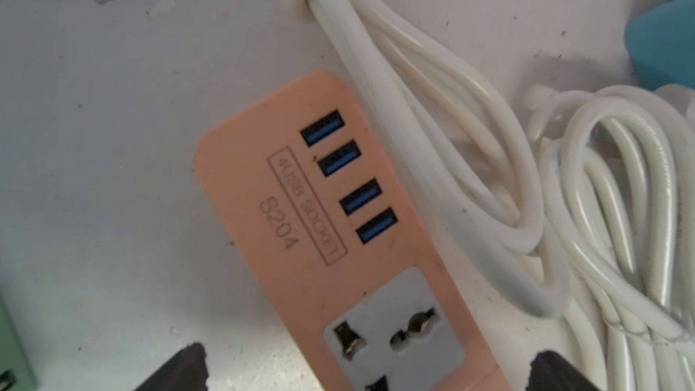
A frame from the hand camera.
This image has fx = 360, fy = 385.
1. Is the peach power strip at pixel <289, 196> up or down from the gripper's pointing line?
up
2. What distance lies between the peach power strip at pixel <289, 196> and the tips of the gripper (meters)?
0.049
